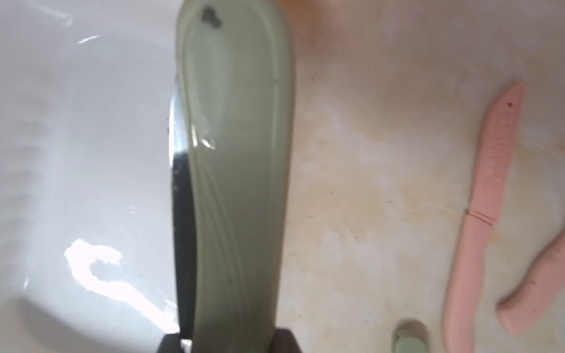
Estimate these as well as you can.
the pink knives at column 482, row 223 depth value:
0.264 m
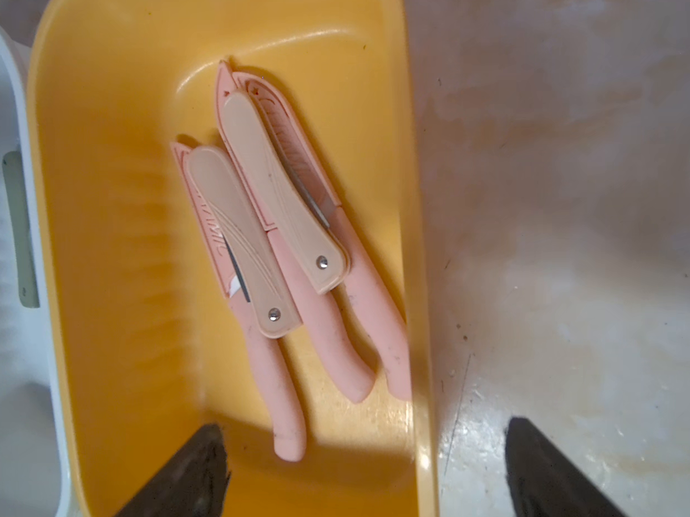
the surface at column 639, row 511 depth value:
0.152 m
